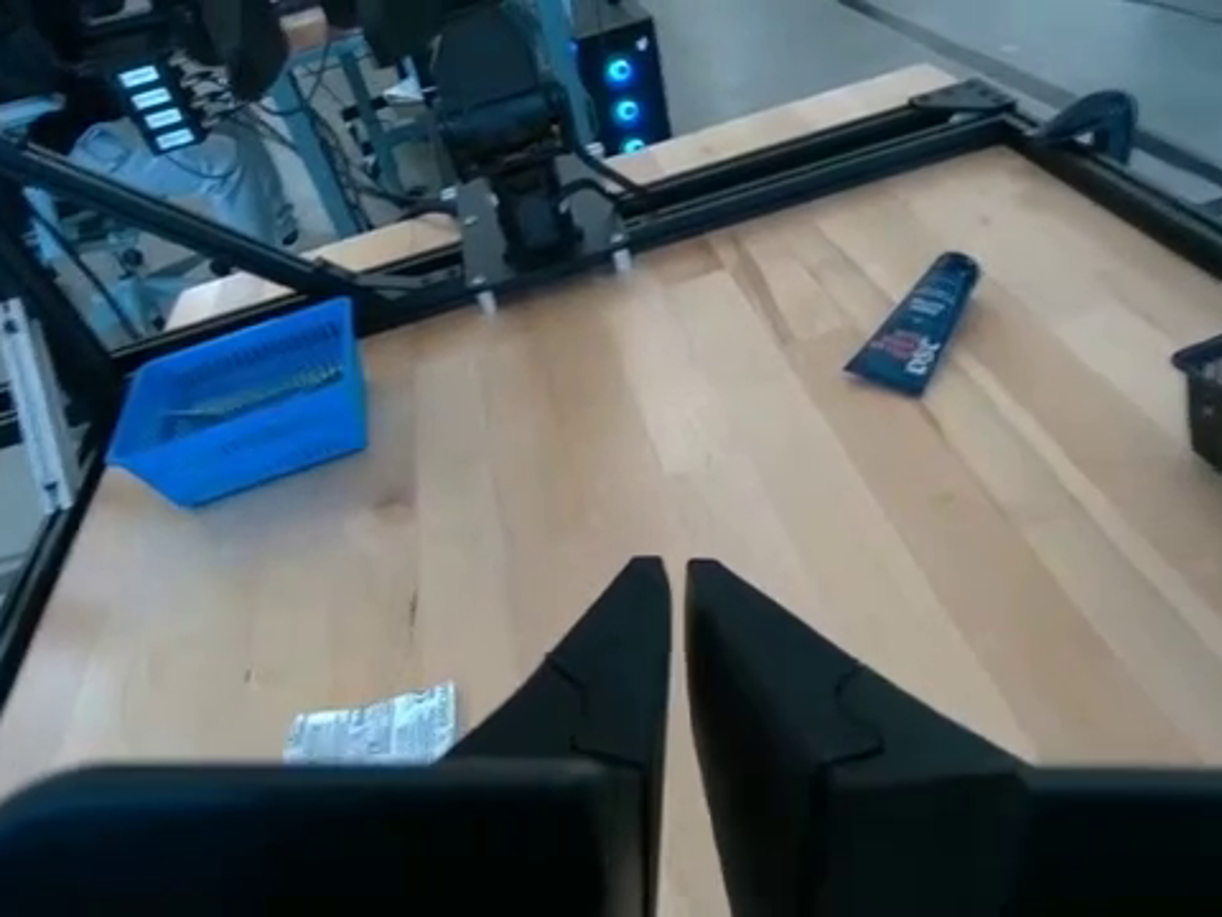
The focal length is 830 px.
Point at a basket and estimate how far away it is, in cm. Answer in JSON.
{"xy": [204, 449], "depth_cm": 49.7}
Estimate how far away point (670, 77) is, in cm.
339.8
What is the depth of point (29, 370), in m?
0.57
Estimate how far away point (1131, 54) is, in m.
2.63
